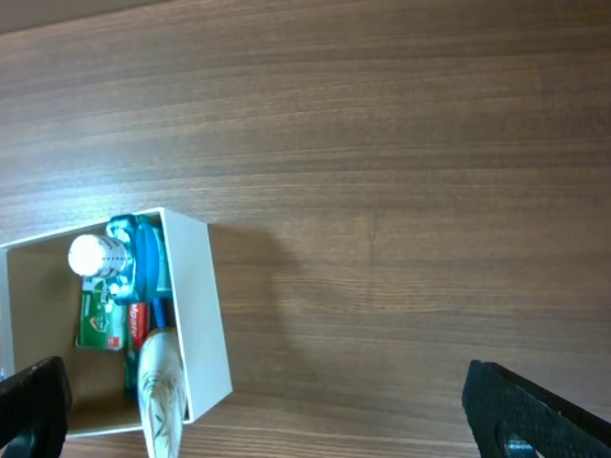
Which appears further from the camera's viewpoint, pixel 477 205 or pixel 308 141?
pixel 308 141

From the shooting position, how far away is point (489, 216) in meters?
0.42

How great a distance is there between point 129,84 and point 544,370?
0.55 meters

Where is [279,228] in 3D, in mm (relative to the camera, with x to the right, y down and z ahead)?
(-29, -1, 447)

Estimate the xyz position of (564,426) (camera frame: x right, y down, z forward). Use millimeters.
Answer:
(41, 32, 68)

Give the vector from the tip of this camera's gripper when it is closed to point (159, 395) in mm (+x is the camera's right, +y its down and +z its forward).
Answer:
(-101, 88, 203)

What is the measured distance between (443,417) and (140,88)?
497 millimetres

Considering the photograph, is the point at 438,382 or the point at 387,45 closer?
the point at 438,382

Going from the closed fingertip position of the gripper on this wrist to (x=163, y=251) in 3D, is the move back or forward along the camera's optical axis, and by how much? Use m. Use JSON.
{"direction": "forward", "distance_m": 0.258}

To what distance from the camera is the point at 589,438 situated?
0.209 ft

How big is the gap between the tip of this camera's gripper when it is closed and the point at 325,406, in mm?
353

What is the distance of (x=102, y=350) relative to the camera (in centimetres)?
45.9

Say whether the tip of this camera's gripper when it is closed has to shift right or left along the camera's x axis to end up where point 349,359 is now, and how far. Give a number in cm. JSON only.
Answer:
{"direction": "right", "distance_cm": 5.0}

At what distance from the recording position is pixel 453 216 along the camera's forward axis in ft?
1.38

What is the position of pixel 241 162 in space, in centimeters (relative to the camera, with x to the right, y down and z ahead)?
(-7.3, -7.6, 46.4)

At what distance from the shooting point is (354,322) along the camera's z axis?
16.63 inches

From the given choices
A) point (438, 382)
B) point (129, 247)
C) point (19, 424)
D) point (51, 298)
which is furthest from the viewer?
point (51, 298)

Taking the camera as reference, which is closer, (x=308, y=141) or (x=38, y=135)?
(x=308, y=141)

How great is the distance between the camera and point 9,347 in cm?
37.5

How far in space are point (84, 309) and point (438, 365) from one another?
372 millimetres

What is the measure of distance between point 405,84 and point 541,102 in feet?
0.44

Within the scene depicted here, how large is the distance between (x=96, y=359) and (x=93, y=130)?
0.917 feet

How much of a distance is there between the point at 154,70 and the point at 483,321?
465 millimetres

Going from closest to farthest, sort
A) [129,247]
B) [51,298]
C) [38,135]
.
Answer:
[129,247], [51,298], [38,135]

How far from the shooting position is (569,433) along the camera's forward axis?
0.220 ft

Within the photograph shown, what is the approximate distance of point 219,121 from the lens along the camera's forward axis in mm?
475

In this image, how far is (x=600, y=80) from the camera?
418mm
